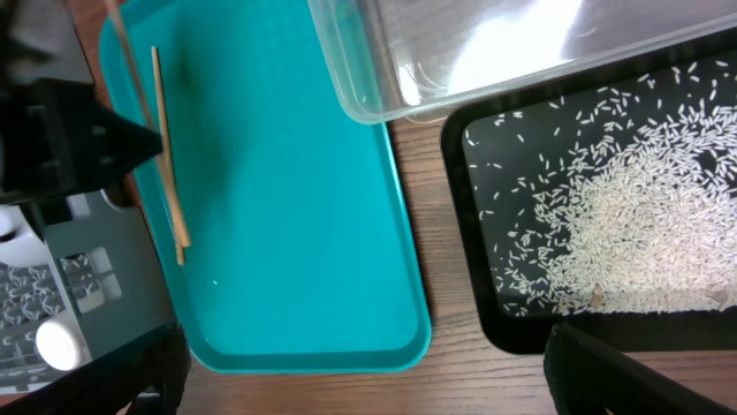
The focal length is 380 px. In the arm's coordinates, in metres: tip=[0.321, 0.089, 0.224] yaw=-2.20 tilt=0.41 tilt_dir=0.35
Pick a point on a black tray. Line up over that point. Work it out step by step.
Black tray: pixel (694, 330)
Going straight down, the gripper lands at: (462, 197)
Offset right in the picture ≈ 0.161 m
Offset up in the picture ≈ -0.079 m
Picture right, in the arm's axes = (cos(yaw), sin(yaw)) = (cos(-2.20), sin(-2.20)) = (-0.589, -0.808)
Picture up, in the arm's axes = (-sin(yaw), cos(yaw)) = (0.808, -0.589)
Move = offset right * picture right + offset up * picture up = 0.161 * (-0.589, -0.808) + (-0.079) * (0.808, -0.589) = (-0.159, -0.084) m
Goal = tip + move = (0.321, 0.089) + (-0.159, -0.084) = (0.162, 0.005) m
Length of the move = sqrt((-0.159)^2 + (-0.084)^2) = 0.180 m
Lined up before the move (within 0.02 m)? 0.180 >= 0.02, so no
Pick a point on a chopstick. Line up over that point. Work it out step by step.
Chopstick: pixel (165, 172)
Going straight down, the gripper lands at: (462, 197)
Offset right in the picture ≈ -0.312 m
Offset up in the picture ≈ 0.009 m
Picture right, in the arm's axes = (cos(yaw), sin(yaw)) = (cos(-2.20), sin(-2.20)) = (-0.589, -0.808)
Picture up, in the arm's axes = (-sin(yaw), cos(yaw)) = (0.808, -0.589)
Move = offset right * picture right + offset up * picture up = -0.312 * (-0.589, -0.808) + 0.009 * (0.808, -0.589) = (0.191, 0.247) m
Goal = tip + move = (0.321, 0.089) + (0.191, 0.247) = (0.512, 0.336) m
Length of the move = sqrt(0.191^2 + 0.247^2) = 0.312 m
Lined up before the move (within 0.02 m)? 0.312 >= 0.02, so no
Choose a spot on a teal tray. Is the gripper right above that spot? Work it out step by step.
Teal tray: pixel (295, 288)
Going straight down, the gripper lands at: (462, 197)
Offset right in the picture ≈ -0.163 m
Offset up in the picture ≈ -0.106 m
Picture right, in the arm's axes = (cos(yaw), sin(yaw)) = (cos(-2.20), sin(-2.20)) = (-0.589, -0.808)
Picture up, in the arm's axes = (-sin(yaw), cos(yaw)) = (0.808, -0.589)
Move = offset right * picture right + offset up * picture up = -0.163 * (-0.589, -0.808) + (-0.106) * (0.808, -0.589) = (0.010, 0.194) m
Goal = tip + move = (0.321, 0.089) + (0.010, 0.194) = (0.331, 0.283) m
Length of the move = sqrt(0.010^2 + 0.194^2) = 0.194 m
Lined up (within 0.02 m)? 0.194 >= 0.02, so no
